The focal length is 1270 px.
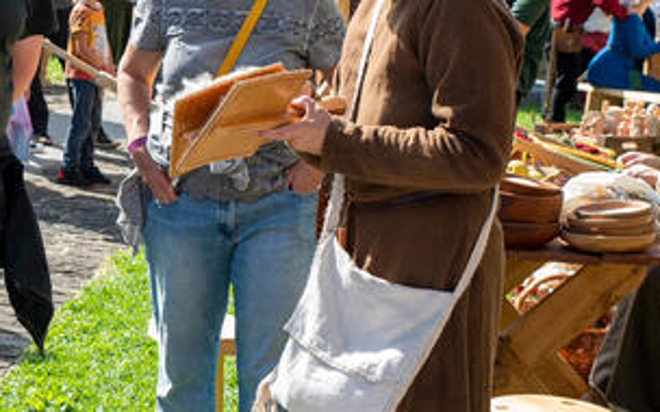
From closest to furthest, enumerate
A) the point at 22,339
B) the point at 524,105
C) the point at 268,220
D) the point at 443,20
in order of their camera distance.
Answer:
the point at 443,20, the point at 268,220, the point at 22,339, the point at 524,105

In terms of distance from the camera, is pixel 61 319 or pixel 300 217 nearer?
pixel 300 217

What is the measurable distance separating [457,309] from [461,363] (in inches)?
4.6

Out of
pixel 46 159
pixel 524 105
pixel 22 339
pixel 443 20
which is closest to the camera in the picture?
pixel 443 20

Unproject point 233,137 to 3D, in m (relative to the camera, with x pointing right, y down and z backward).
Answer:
(-0.21, -0.15, -2.80)

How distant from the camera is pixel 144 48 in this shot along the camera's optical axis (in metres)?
3.52

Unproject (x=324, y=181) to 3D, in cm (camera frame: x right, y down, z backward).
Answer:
(-2, -7, -342)

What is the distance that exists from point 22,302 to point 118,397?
1.29 meters

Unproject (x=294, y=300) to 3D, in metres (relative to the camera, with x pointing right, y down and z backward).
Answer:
(-0.10, 0.25, -3.40)

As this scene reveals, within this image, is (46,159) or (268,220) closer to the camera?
(268,220)

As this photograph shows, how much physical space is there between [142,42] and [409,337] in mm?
1277

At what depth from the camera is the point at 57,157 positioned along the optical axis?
891cm

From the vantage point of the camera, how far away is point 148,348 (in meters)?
5.20

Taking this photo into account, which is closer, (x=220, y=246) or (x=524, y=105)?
(x=220, y=246)

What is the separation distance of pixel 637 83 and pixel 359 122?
7.29 metres

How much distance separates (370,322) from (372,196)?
10.6 inches

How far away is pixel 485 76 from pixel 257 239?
37.5 inches

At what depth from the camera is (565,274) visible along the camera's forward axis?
4967 millimetres

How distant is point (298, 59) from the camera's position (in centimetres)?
346

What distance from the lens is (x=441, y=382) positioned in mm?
2773

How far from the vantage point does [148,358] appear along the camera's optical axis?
16.6 ft

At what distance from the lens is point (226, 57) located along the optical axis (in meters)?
3.35

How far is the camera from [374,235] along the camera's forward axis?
9.19 feet
